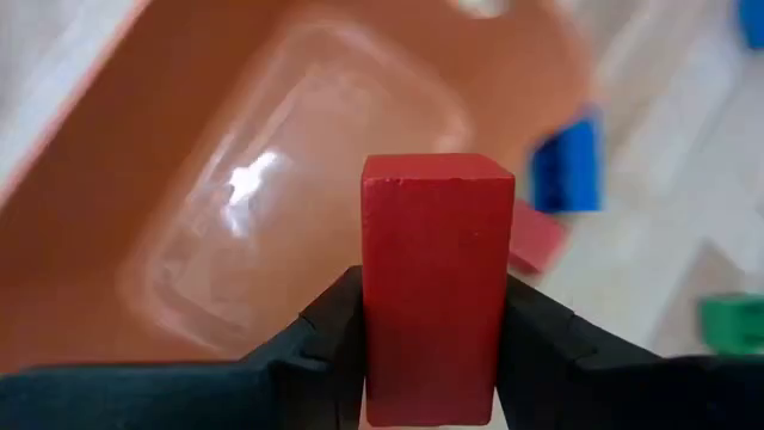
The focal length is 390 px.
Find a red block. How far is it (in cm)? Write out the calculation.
Location: (438, 196)
Opposite edges: (363, 290), (504, 290)
Size in pixels = 504 − 363 = 141 px
Real size ≈ 2.8 cm
Distance from the camera = focal length × real size / size in pixels = 390 × 2.8 / 141 = 7.7 cm
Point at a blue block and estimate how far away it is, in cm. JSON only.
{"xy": [566, 167], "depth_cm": 20.0}
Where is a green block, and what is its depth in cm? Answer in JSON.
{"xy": [731, 312], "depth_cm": 24.0}
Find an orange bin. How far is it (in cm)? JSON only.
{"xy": [179, 215], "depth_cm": 17.6}
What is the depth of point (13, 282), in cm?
11.6
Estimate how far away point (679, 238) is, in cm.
25.6
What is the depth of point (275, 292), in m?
0.188
